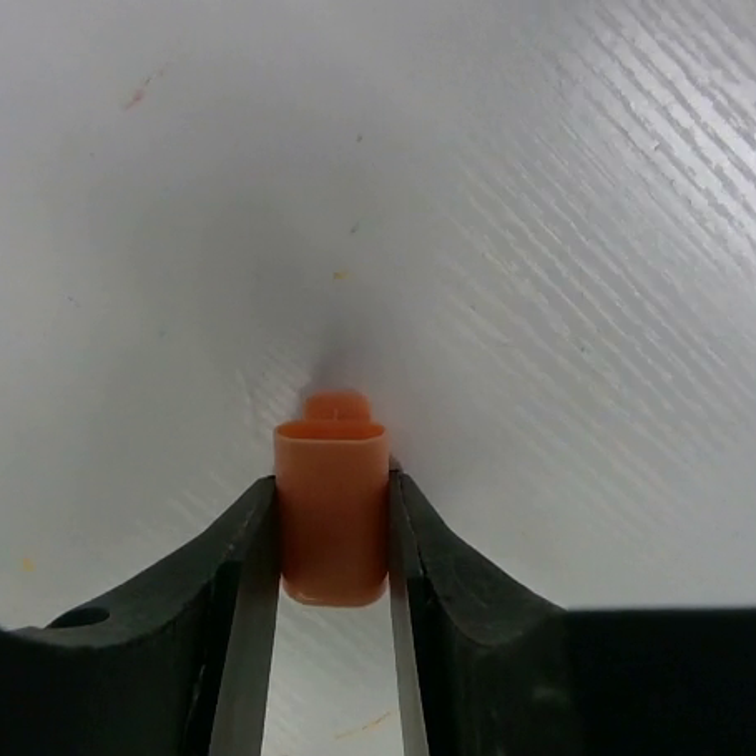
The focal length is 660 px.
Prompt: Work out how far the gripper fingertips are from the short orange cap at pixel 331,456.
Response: 2.2 cm.

